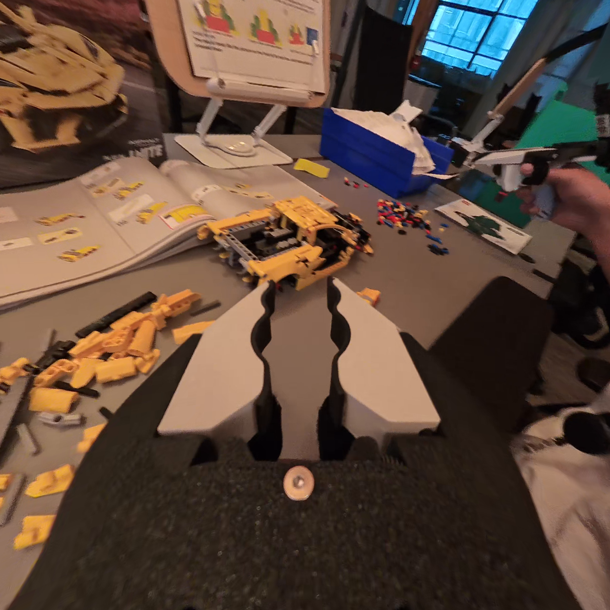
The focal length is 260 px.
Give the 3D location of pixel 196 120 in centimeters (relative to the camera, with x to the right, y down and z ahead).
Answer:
(-97.2, -165.2, 229.3)

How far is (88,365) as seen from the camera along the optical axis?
0.20 meters

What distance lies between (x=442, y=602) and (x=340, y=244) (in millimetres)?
363

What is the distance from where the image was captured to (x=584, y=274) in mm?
1058

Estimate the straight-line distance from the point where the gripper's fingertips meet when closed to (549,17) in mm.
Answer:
8380

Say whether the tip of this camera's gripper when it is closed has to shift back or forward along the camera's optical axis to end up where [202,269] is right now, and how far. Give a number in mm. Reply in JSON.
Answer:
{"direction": "forward", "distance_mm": 159}

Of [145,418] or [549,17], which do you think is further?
[549,17]

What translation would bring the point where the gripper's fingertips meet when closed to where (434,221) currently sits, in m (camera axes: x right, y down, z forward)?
(0.290, -0.172, 0.423)

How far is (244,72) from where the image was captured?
16.70 inches

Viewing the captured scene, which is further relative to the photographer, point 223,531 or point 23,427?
point 23,427

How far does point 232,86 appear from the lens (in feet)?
1.33

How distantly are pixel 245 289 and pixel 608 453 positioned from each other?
37.9 cm

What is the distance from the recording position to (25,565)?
0.13m

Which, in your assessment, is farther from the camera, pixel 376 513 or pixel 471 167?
pixel 471 167

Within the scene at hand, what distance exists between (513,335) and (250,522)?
397 millimetres

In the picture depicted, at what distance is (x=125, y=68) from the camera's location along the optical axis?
35.0 cm

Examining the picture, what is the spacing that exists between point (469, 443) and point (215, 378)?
68 mm

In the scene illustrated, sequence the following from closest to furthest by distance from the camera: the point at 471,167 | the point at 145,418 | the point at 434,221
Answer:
1. the point at 145,418
2. the point at 434,221
3. the point at 471,167

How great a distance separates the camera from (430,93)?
4.37 meters

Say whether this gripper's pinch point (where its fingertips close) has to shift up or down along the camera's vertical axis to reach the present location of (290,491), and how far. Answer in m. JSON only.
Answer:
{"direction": "down", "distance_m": 0.050}

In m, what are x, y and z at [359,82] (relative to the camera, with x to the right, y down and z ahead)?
(0.257, -1.047, 1.205)

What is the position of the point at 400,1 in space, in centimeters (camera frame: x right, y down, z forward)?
(158.5, -503.5, 424.9)

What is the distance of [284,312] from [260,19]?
0.49m

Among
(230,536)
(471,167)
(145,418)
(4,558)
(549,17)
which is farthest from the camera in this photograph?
(549,17)

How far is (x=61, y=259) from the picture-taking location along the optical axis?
0.27 metres

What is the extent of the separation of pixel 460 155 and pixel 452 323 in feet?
3.19

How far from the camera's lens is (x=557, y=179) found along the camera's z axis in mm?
398
